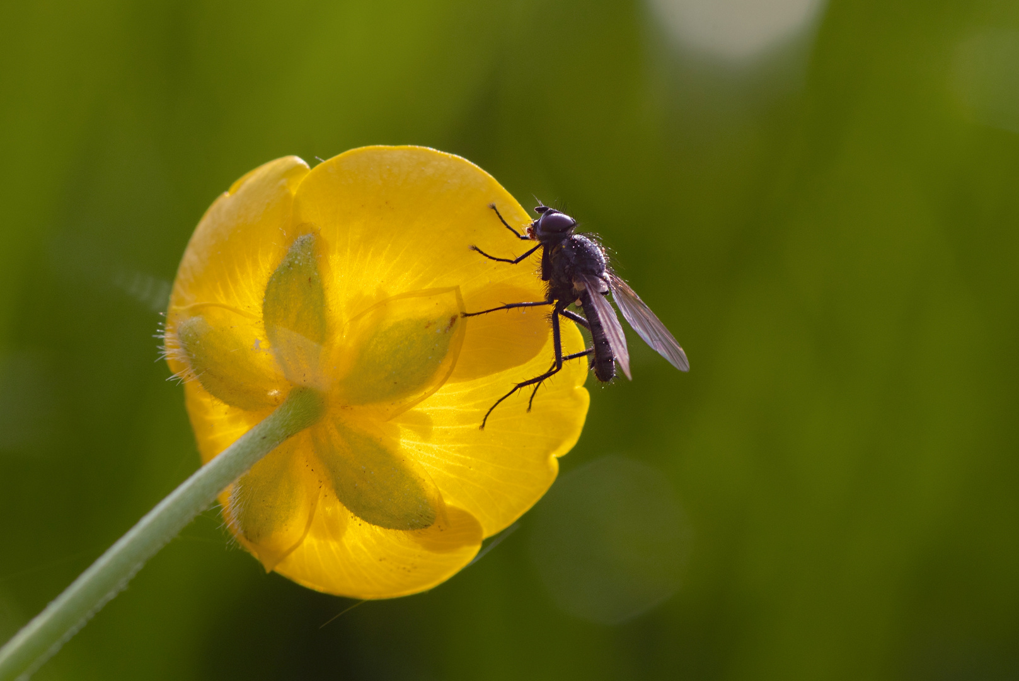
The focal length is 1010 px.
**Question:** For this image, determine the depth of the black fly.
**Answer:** Looks like 4.6 cm.

